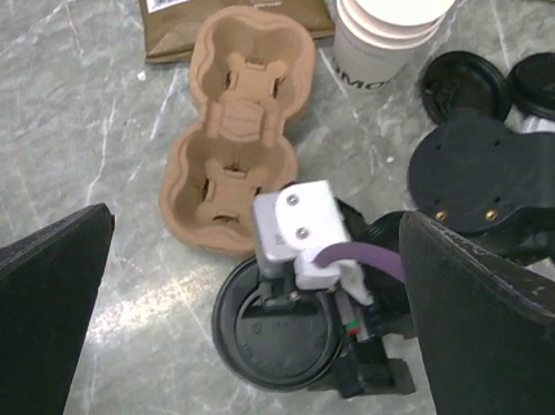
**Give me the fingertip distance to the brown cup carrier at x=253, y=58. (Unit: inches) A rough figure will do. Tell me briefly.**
The brown cup carrier at x=253, y=58 is located 14 inches from the end effector's fingertips.

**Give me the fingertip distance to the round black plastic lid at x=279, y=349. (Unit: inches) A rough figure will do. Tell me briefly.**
The round black plastic lid at x=279, y=349 is located 8 inches from the end effector's fingertips.

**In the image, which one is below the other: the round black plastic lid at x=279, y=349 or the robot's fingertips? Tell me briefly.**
The round black plastic lid at x=279, y=349 appears below the robot's fingertips in the image.

